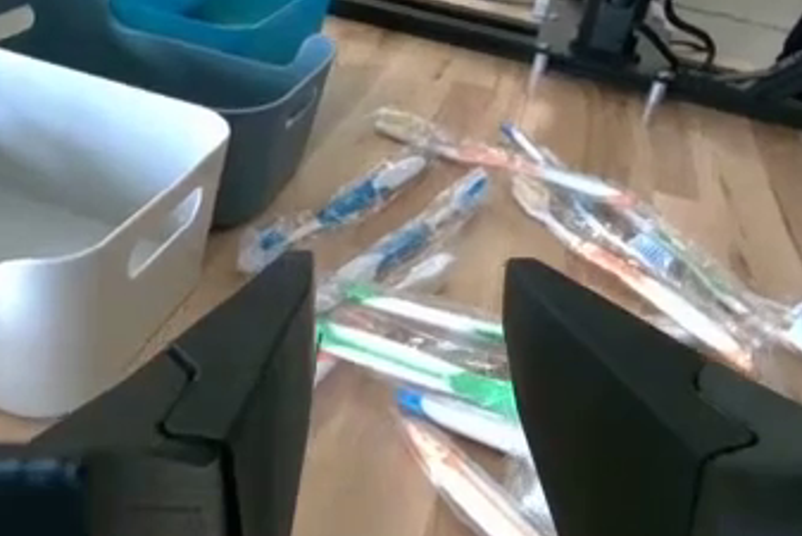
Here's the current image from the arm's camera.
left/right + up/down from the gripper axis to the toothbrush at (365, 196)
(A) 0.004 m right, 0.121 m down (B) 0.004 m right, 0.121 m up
A
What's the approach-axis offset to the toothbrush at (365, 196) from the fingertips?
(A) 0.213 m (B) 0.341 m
B
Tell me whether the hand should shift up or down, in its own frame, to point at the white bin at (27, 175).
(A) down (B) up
A
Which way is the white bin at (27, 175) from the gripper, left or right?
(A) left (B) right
A
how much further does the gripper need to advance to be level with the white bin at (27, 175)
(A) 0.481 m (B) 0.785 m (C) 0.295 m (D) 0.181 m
C
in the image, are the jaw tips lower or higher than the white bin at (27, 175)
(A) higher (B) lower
B
